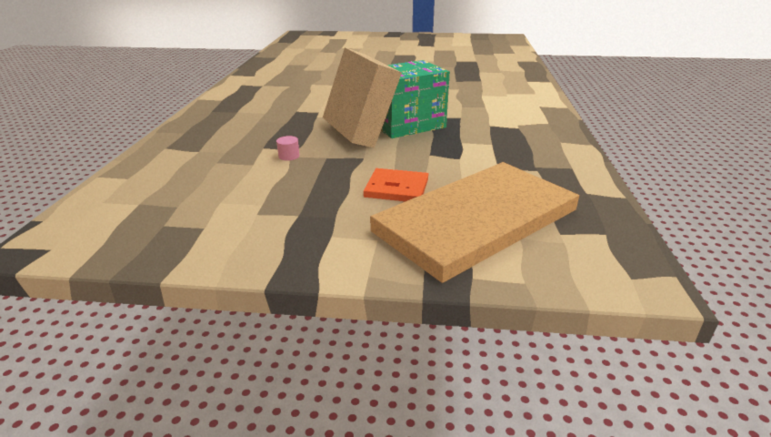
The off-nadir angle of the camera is 58 deg.
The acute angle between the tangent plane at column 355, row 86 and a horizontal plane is 67 deg.
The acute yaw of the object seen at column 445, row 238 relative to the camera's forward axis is 52 deg.
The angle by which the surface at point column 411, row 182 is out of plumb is 89 deg.
